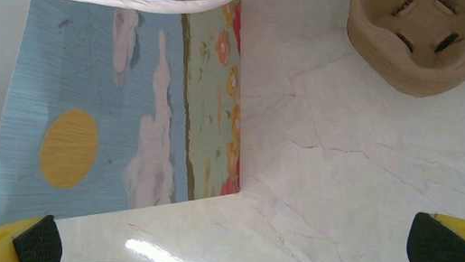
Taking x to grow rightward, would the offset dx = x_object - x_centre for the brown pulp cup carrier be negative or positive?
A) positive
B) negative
A
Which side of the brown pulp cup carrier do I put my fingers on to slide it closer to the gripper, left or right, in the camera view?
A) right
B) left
A
